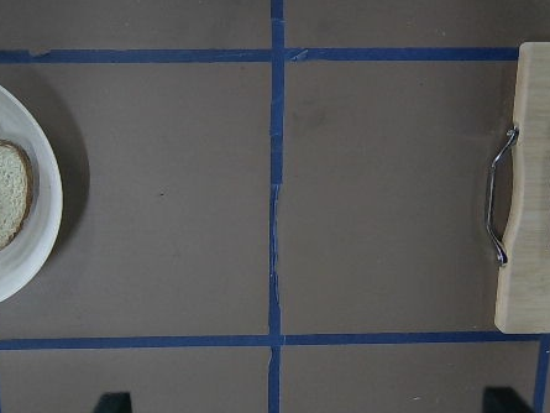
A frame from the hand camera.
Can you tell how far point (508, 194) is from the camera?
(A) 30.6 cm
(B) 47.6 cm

B

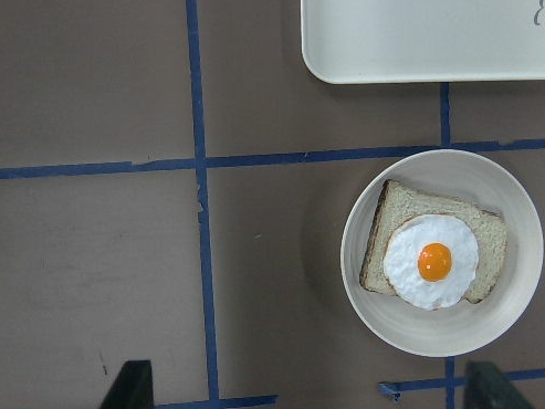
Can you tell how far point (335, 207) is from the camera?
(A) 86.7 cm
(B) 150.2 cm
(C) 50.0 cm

C

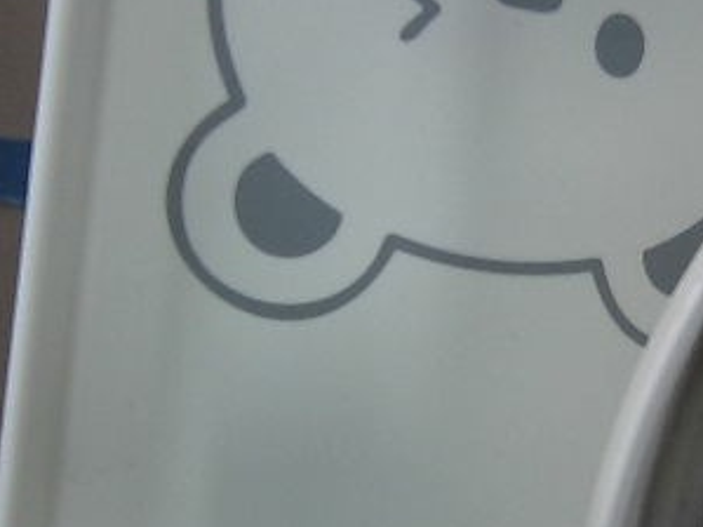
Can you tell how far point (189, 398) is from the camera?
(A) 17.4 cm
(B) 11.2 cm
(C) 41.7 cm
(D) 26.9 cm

A

